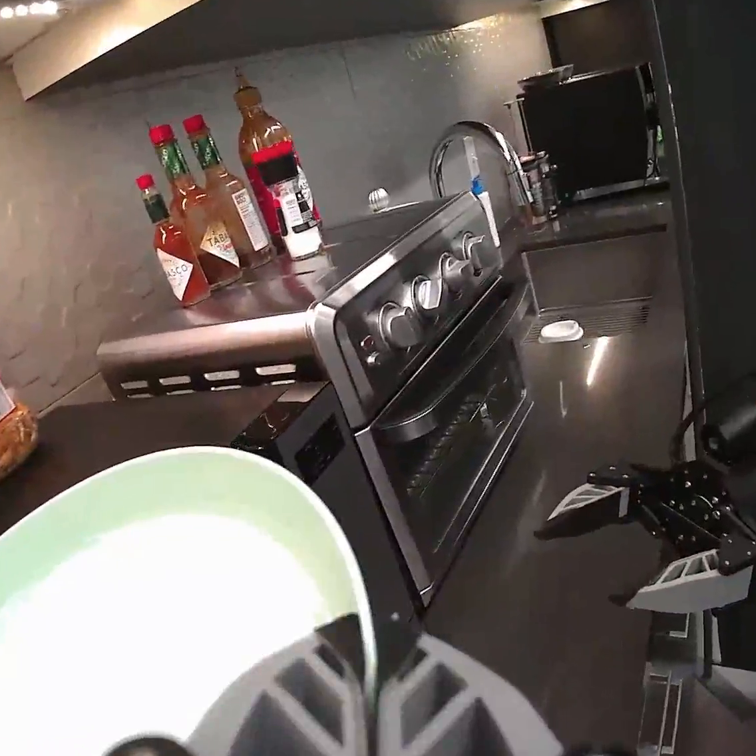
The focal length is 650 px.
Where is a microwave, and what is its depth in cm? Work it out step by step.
Location: (588, 120)
Endpoints: (581, 75), (601, 194)
Apparent size = √((601 - 581)² + (194 - 75)²) = 121 px
Physical size ≈ 35.4 cm
Depth = focal length · physical size / apparent size = 650 · 35.4 / 121 = 190.2 cm
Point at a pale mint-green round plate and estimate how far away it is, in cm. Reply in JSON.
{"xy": [97, 629], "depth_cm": 17.8}
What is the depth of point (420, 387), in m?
0.598
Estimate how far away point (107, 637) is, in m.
0.174
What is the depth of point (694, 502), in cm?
42.9
